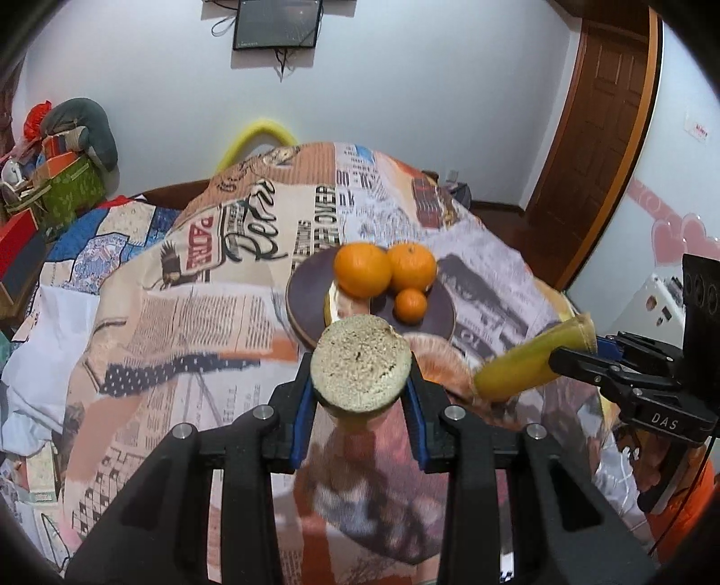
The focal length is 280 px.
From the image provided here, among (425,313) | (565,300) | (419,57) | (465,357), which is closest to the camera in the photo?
(465,357)

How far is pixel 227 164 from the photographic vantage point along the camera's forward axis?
124.2cm

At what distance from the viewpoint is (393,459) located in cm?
19.1

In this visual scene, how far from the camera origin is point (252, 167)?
59.3 cm

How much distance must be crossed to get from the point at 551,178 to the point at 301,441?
246.6 cm

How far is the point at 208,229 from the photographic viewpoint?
0.380m

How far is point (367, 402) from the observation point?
0.080 metres

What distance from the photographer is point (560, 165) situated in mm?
1595

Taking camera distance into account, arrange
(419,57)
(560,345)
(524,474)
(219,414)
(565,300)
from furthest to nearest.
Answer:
1. (419,57)
2. (565,300)
3. (219,414)
4. (560,345)
5. (524,474)

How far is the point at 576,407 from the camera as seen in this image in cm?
25.1

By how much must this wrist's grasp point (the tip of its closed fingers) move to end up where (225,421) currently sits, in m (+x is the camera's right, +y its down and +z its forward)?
(-0.109, 0.071, 0.055)

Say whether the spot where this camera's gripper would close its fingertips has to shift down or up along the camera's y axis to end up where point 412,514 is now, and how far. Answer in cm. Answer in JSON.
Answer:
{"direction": "down", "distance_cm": 13.2}

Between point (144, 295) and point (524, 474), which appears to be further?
point (144, 295)

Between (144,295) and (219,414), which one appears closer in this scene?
(219,414)

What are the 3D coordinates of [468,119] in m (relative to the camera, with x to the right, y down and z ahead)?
(0.702, -1.123, 1.464)

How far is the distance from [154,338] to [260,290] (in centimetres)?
14.2

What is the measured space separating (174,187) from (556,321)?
3.530 feet

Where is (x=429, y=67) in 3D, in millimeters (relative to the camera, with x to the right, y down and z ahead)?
(390, -1272, 1163)

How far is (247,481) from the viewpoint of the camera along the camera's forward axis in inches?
1.95

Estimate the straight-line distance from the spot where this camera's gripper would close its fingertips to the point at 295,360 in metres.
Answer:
0.138

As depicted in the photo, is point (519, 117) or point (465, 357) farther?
point (519, 117)

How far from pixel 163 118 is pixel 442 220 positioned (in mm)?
1448

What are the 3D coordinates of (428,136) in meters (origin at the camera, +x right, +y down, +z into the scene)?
(0.423, -0.966, 1.507)

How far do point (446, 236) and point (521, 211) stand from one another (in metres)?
2.187

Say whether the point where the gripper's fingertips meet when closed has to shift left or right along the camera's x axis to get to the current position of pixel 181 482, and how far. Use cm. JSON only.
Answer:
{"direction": "left", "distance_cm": 4.4}

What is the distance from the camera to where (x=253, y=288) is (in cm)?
29.9

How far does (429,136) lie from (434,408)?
179.7 cm
